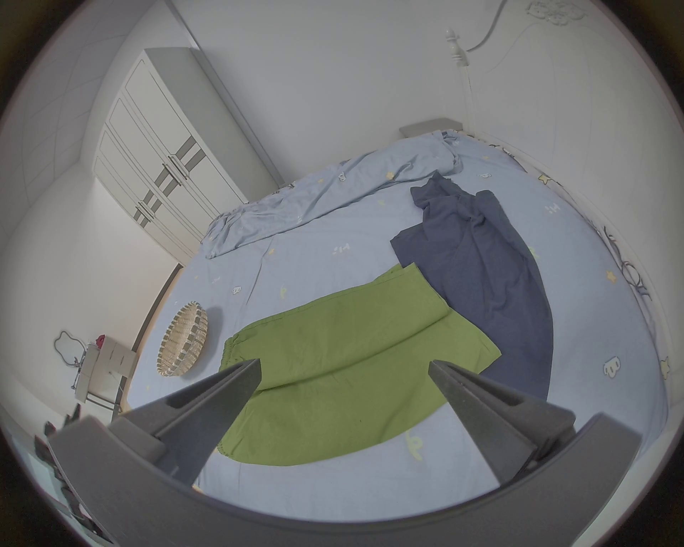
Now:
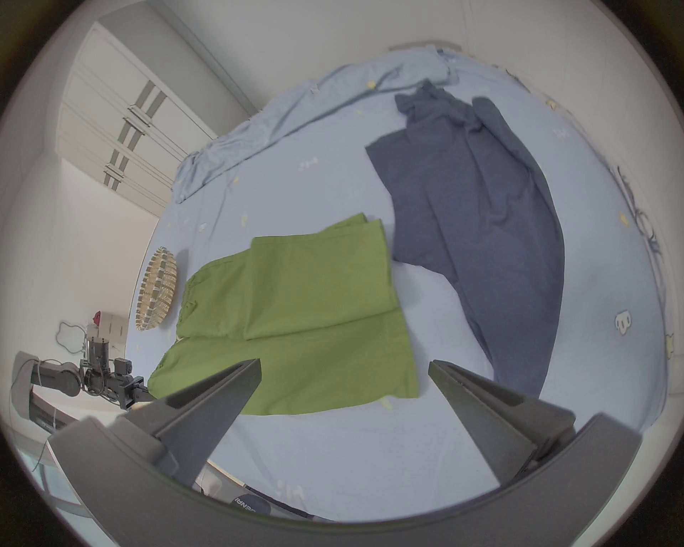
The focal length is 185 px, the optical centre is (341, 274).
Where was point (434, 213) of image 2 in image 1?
[448, 303]
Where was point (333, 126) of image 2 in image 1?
[360, 214]
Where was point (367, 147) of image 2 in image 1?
[391, 241]
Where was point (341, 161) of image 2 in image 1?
[370, 251]
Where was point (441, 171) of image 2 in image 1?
[453, 266]
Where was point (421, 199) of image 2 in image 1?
[438, 291]
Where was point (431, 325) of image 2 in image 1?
hidden
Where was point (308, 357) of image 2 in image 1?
[349, 420]
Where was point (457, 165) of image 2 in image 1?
[466, 260]
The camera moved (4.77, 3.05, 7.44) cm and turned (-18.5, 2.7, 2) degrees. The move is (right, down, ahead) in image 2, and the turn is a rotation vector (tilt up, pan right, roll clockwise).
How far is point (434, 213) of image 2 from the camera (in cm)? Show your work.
Match in image 1: (448, 303)
Lens distortion: too large to triangulate
Depth by eye ≈ 22.8 cm
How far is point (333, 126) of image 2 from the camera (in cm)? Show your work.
Match in image 1: (360, 214)
Lens distortion: too large to triangulate
Depth by eye ≈ 42.0 cm
